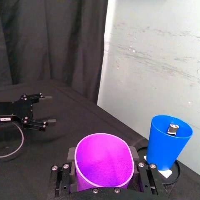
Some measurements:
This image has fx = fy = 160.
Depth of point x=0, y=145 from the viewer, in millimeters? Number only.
417
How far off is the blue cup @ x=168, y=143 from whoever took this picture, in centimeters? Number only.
25.5
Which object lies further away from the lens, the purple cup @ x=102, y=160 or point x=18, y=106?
point x=18, y=106
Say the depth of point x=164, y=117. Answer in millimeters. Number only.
299
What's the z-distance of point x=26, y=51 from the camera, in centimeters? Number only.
74.5
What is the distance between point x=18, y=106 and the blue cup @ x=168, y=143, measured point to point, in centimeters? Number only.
32.4
